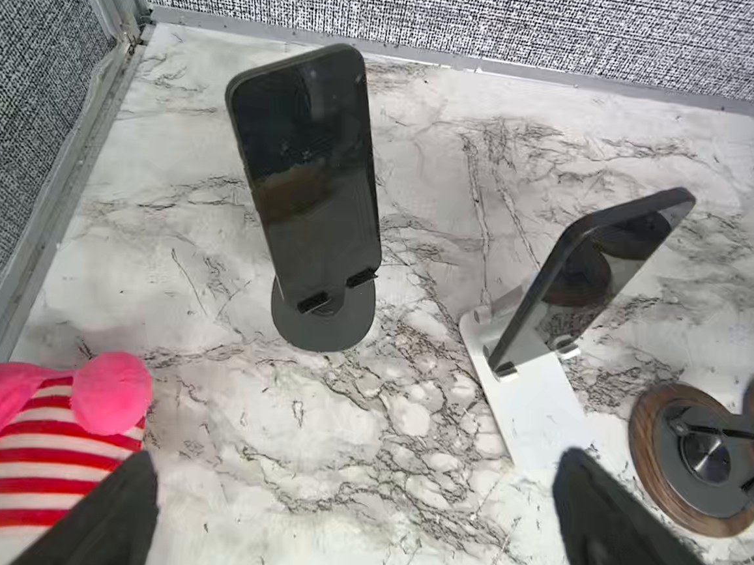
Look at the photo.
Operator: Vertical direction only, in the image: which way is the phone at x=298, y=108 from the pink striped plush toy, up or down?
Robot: up
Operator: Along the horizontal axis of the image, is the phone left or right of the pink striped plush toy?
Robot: right
